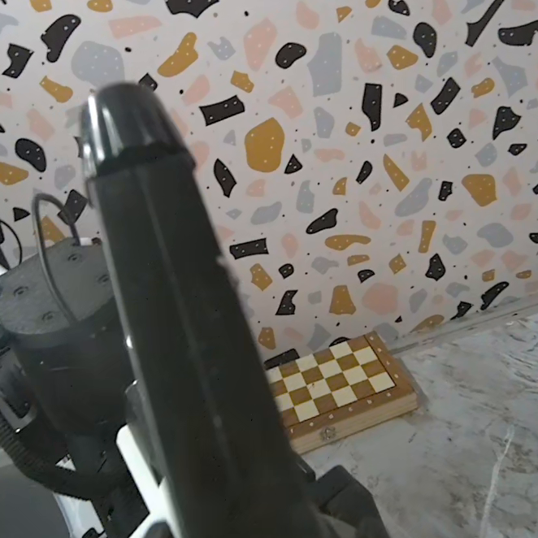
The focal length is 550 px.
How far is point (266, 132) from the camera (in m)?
0.697
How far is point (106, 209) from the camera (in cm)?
8.9
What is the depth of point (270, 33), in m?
0.648
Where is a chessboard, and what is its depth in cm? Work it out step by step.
Pixel: (338, 389)
Endpoints: (326, 348), (358, 431)
Apparent span = √((358 − 326)² + (431 − 348)²) = 89 px
Real span ≈ 11.7 cm
Depth = focal length × real span / apparent span = 550 × 11.7 / 89 = 72.3 cm
